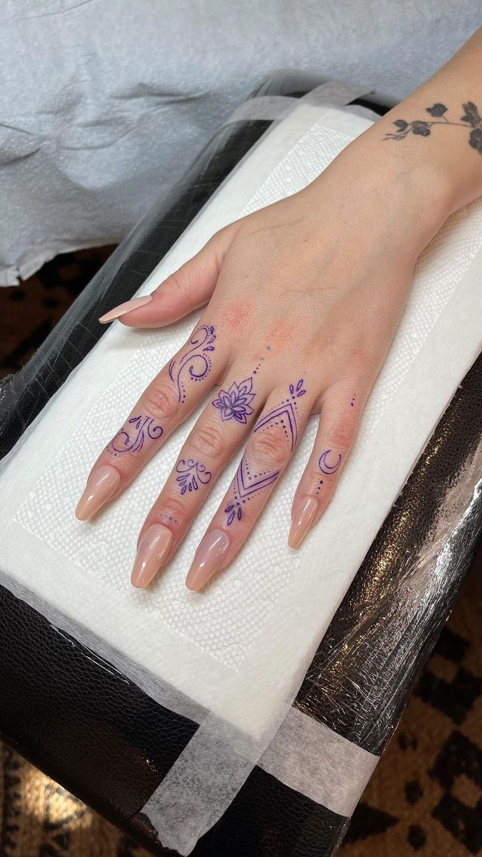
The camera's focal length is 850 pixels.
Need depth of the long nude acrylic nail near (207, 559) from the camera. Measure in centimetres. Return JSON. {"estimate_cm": 30.9}
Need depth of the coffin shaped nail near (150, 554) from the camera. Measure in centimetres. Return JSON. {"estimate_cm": 31.0}
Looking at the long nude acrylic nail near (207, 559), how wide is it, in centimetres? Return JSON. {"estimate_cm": 1.0}
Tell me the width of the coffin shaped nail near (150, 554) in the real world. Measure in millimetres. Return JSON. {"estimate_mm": 11}
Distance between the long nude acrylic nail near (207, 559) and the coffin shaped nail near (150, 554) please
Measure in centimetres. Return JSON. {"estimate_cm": 2.1}
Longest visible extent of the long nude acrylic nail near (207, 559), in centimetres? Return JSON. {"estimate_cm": 2.4}
